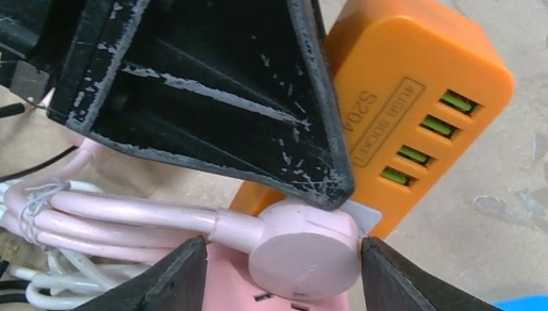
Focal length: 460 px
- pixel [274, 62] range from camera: 5 inches
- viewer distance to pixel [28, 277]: 12 inches
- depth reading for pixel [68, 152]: 13 inches
